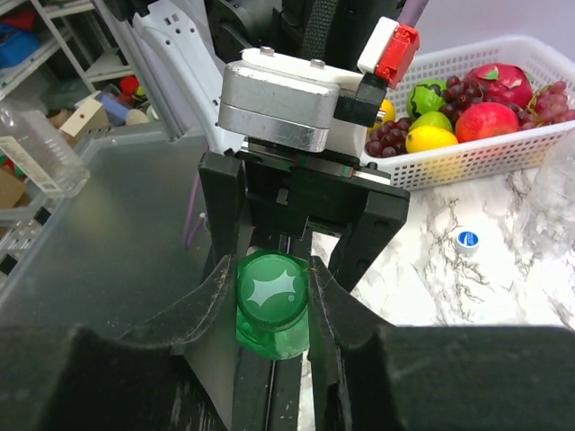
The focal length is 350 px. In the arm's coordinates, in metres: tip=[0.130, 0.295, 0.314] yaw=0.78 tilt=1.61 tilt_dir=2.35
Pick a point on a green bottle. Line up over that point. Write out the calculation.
Green bottle: at (272, 277)
Where the gripper would land: (275, 264)
Offset right in the picture ≈ -0.001 m
Offset up in the picture ≈ -0.009 m
Picture right, in the arm's axes = (cos(yaw), sin(yaw)) = (cos(0.78), sin(0.78)) = (0.711, 0.703)
Picture up, in the arm's axes = (-sin(yaw), cos(yaw)) = (-0.703, 0.711)
Move = offset right × picture right + offset up × picture up = -0.001 × (0.711, 0.703) + (-0.009) × (-0.703, 0.711) = (0.006, -0.007) m
Goal = tip + move = (0.130, 0.295) + (0.006, -0.007) = (0.136, 0.288) m
Distance to move = √(0.006² + (-0.007)²) = 0.009 m
Lined up before moving (within 0.02 m)? 0.009 < 0.02, so yes
